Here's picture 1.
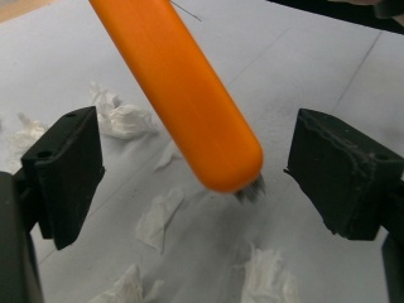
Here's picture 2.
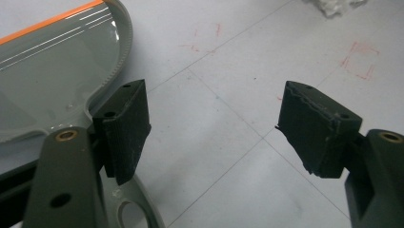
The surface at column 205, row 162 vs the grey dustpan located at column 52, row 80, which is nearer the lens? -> the surface at column 205, row 162
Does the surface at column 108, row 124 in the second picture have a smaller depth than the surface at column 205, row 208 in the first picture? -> yes
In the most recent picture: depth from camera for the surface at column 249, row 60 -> 0.198 m
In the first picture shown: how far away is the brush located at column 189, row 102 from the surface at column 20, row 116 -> 0.173 m
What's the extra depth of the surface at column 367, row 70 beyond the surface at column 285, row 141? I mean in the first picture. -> 0.070 m
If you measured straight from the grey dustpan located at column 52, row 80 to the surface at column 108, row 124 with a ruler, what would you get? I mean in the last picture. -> 0.154 m
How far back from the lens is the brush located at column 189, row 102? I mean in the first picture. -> 0.087 m
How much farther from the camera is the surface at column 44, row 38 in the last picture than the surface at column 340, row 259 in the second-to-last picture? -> 0.038 m
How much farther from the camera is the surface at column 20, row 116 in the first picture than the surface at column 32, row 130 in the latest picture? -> 0.048 m
